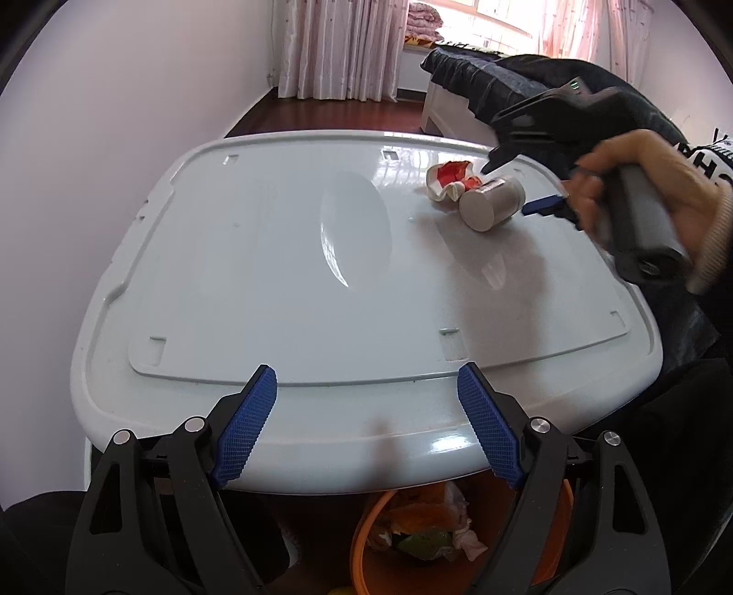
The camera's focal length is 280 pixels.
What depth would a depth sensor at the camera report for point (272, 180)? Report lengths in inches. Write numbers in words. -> Twelve inches
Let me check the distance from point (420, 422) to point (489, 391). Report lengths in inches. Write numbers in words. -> Three inches
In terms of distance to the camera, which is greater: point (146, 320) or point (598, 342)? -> Point (598, 342)
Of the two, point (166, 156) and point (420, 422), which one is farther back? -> Point (166, 156)
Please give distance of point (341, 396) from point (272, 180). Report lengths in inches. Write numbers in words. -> Ten inches
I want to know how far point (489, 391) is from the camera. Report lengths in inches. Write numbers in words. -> Four inches
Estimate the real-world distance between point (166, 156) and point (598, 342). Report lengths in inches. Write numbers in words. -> Forty inches
